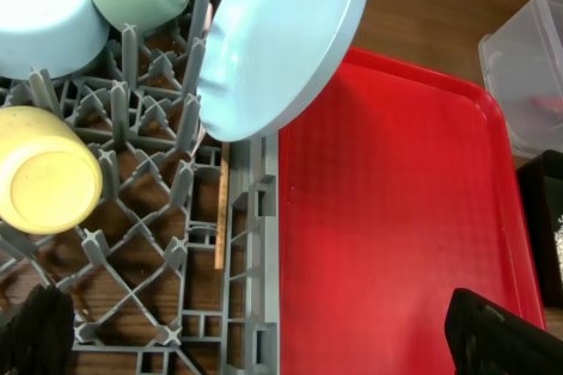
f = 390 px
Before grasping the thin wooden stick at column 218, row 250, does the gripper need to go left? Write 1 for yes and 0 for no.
1

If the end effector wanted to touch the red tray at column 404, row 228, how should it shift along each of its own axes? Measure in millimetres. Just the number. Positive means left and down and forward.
[-149, 156, 263]

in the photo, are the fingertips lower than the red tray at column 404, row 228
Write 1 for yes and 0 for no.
1

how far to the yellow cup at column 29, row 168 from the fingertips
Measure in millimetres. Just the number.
167

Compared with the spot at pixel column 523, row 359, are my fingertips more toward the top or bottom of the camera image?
top

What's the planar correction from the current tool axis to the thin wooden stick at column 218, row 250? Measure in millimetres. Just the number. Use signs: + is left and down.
[34, 124]

